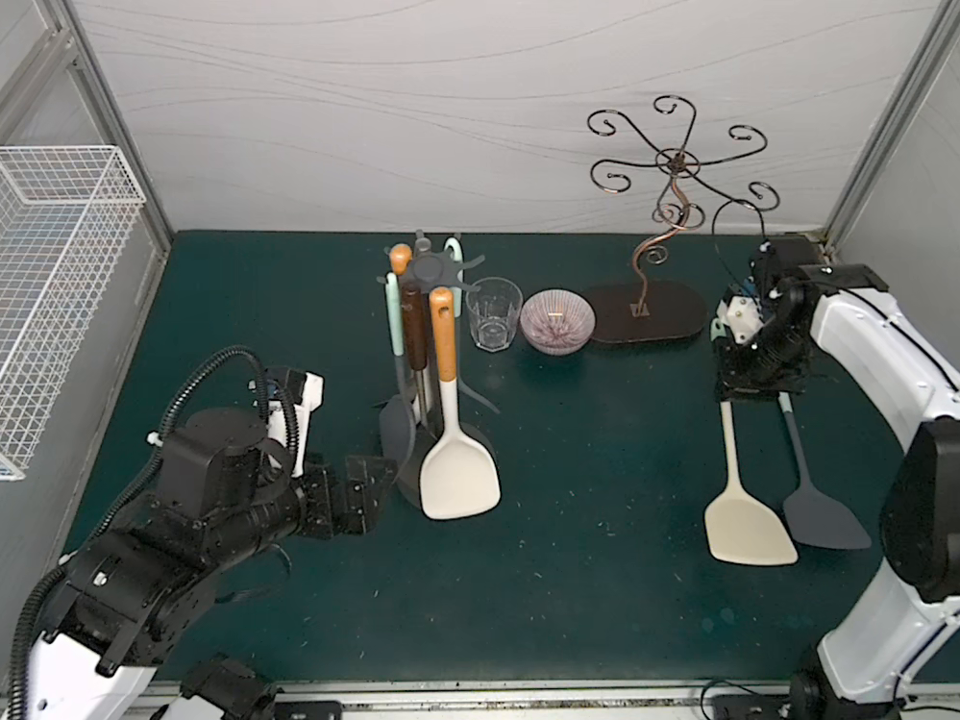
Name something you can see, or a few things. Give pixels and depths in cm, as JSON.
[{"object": "grey spatula mint handle", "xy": [805, 507], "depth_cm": 92.2}, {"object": "pink striped bowl", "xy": [557, 321], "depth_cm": 110.1}, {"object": "grey utensil rack stand", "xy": [432, 270], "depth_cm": 64.8}, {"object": "clear drinking glass", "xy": [492, 302], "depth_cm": 108.5}, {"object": "brown metal scroll stand", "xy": [640, 310], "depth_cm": 111.1}, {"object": "grey utensil mint handle", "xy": [397, 411], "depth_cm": 88.5}]
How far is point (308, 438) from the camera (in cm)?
60.9
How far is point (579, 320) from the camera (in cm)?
108.3
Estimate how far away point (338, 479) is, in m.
0.594
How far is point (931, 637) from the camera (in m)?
0.560
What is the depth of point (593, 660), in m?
0.805
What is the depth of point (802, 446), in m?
0.964
